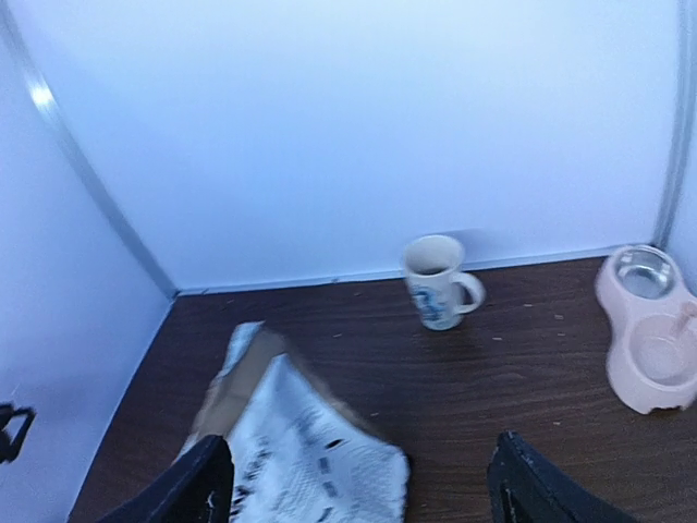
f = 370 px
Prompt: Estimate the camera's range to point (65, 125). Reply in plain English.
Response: Relative to the camera, point (65, 125) sits at a depth of 0.640 metres.

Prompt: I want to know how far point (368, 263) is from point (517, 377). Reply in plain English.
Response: The direct distance between point (368, 263) and point (517, 377) works out to 0.379 metres.

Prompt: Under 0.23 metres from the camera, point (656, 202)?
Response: nope

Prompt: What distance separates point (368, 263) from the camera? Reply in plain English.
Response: Seen from the camera, point (368, 263) lies at a depth of 0.759 metres.

